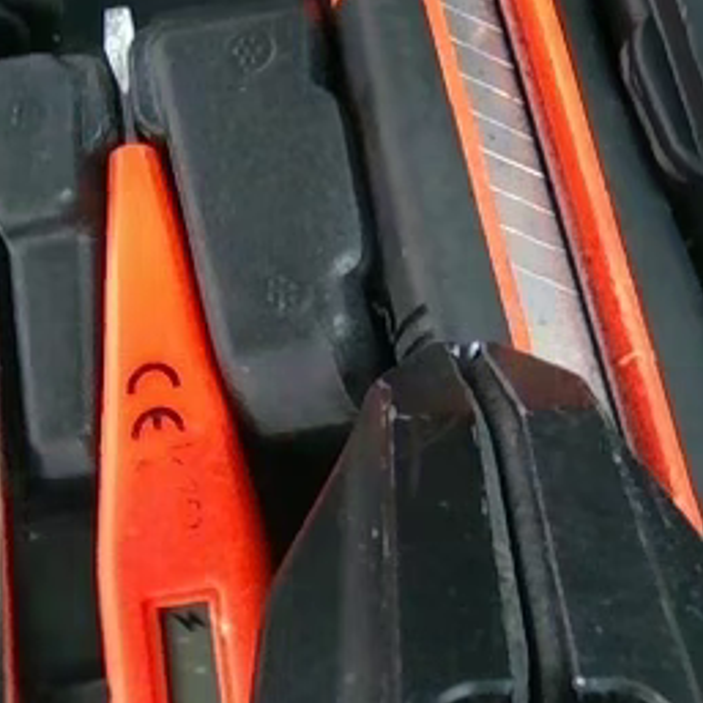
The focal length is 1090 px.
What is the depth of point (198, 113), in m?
0.118
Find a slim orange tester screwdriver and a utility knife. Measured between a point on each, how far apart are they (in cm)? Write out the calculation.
Slim orange tester screwdriver: at (176, 597), depth ~ 10.7 cm
Utility knife: at (463, 25), depth ~ 12.3 cm
Difference in the image plane ~ 6.8 cm
Depth difference = 12.3 - 10.7 = 1.6 cm
Distance = sqrt(difference in the image plane**2 + depth difference**2) = sqrt(6.8**2 + 1.6**2) = 7.0 cm
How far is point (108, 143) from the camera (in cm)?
12.2
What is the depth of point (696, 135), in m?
0.115
